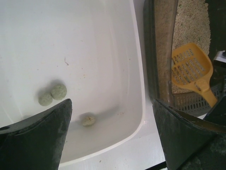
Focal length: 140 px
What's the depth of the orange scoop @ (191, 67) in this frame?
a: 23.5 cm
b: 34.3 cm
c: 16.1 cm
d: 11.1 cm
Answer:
b
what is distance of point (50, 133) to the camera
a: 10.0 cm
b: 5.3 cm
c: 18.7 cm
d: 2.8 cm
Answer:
a
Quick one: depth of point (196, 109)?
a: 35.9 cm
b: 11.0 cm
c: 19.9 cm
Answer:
a
